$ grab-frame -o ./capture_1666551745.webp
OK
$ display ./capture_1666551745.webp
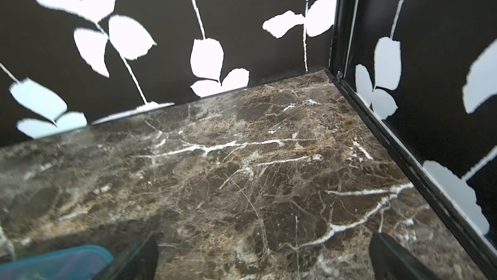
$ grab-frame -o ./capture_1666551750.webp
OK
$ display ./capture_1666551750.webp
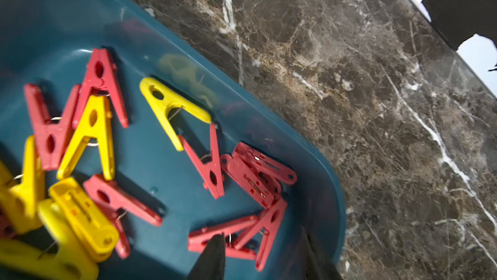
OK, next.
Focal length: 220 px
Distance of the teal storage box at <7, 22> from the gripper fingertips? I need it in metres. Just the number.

0.175

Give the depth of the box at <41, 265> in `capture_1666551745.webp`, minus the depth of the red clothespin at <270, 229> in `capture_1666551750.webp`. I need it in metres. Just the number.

0.060

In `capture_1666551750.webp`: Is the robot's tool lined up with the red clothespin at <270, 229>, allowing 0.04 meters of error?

Nope

